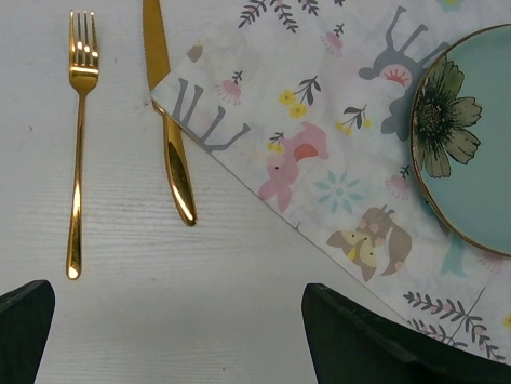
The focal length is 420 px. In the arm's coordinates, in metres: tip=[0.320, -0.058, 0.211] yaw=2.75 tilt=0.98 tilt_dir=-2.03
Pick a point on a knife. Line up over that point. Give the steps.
Knife: at (152, 25)
Where the gripper would land: (162, 284)
Gap right in the image ≈ -0.010 m
Gap up in the image ≈ 0.213 m
Image right, in the arm's axes = (cos(yaw), sin(yaw)) = (cos(2.75), sin(2.75)) = (-0.924, 0.382)
Image up, in the arm's axes = (-sin(yaw), cos(yaw)) = (-0.382, -0.924)
Move = gap right * image right + gap up * image up = -0.010 * (-0.924, 0.382) + 0.213 * (-0.382, -0.924) = (-0.072, -0.201) m
Goal = tip + move = (0.320, -0.058) + (-0.072, -0.201) = (0.248, -0.259) m
Distance to move = sqrt((-0.072)^2 + (-0.201)^2) = 0.214 m
Lined up already (within 0.02 m)? 0.214 >= 0.02, so no
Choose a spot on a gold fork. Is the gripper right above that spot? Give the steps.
Gold fork: at (83, 51)
Where the gripper would land: (162, 284)
Gap right in the image ≈ -0.066 m
Gap up in the image ≈ 0.189 m
Image right, in the arm's axes = (cos(yaw), sin(yaw)) = (cos(2.75), sin(2.75)) = (-0.924, 0.382)
Image up, in the arm's axes = (-sin(yaw), cos(yaw)) = (-0.382, -0.924)
Move = gap right * image right + gap up * image up = -0.066 * (-0.924, 0.382) + 0.189 * (-0.382, -0.924) = (-0.011, -0.200) m
Goal = tip + move = (0.320, -0.058) + (-0.011, -0.200) = (0.309, -0.258) m
Distance to move = sqrt((-0.011)^2 + (-0.200)^2) = 0.200 m
Lined up (within 0.02 m)? 0.200 >= 0.02, so no
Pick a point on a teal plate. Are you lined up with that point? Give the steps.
Teal plate: at (476, 127)
Where the gripper would land: (162, 284)
Gap right in the image ≈ 0.269 m
Gap up in the image ≈ 0.135 m
Image right, in the arm's axes = (cos(yaw), sin(yaw)) = (cos(2.75), sin(2.75)) = (-0.924, 0.382)
Image up, in the arm's axes = (-sin(yaw), cos(yaw)) = (-0.382, -0.924)
Move = gap right * image right + gap up * image up = 0.269 * (-0.924, 0.382) + 0.135 * (-0.382, -0.924) = (-0.300, -0.022) m
Goal = tip + move = (0.320, -0.058) + (-0.300, -0.022) = (0.020, -0.080) m
Distance to move = sqrt((-0.300)^2 + (-0.022)^2) = 0.301 m
Lined up (within 0.02 m)? 0.301 >= 0.02, so no
